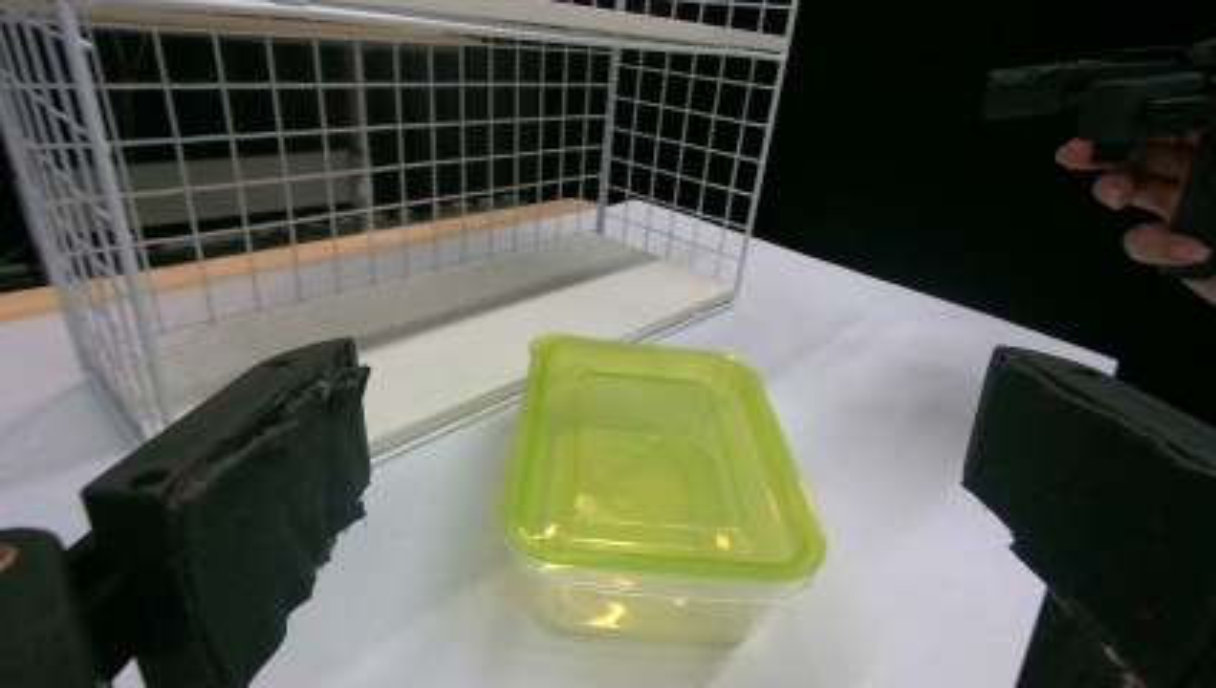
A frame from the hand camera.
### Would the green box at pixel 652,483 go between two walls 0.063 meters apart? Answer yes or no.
No

